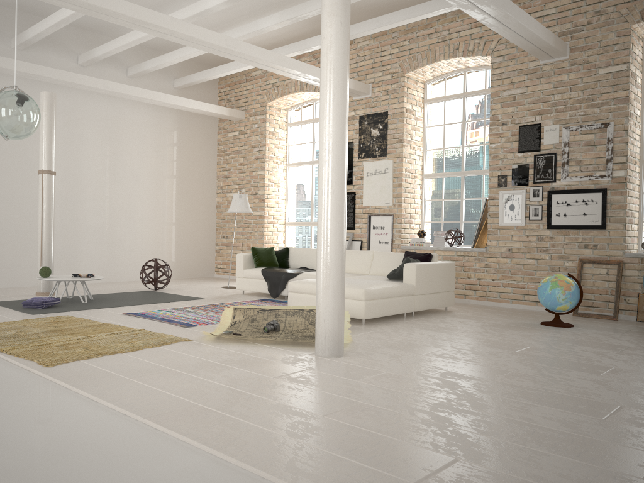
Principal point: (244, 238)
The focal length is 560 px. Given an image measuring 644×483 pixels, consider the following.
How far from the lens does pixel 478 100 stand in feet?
30.2

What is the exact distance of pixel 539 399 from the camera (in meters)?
3.51

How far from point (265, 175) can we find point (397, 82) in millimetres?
3381

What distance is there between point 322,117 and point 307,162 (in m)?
7.20

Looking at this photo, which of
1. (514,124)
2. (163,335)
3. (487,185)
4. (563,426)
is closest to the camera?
(563,426)

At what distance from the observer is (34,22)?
9865 millimetres

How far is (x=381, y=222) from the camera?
31.8 ft

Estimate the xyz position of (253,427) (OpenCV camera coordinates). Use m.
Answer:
(0.05, 0.98, 2.90)

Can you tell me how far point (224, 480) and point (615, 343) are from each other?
487 centimetres

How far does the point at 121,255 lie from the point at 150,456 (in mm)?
8867

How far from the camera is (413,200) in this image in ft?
31.7

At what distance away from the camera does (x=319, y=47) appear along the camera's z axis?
9.24 meters

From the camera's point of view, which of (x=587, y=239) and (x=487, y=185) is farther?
(x=487, y=185)

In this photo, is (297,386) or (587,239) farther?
(587,239)

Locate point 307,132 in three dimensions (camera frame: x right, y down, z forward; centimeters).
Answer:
(132, -224, 1183)

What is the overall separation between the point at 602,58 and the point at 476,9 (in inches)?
97.6

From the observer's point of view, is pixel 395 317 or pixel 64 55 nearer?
pixel 395 317

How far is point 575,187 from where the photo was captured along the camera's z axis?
7.55 metres

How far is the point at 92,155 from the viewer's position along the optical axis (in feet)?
35.1

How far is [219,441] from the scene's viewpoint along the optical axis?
270cm

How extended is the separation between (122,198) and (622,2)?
8.58m

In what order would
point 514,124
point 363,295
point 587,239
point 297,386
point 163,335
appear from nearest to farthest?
1. point 297,386
2. point 163,335
3. point 363,295
4. point 587,239
5. point 514,124

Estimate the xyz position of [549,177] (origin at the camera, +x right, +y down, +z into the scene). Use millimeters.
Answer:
(4224, -852, 7759)
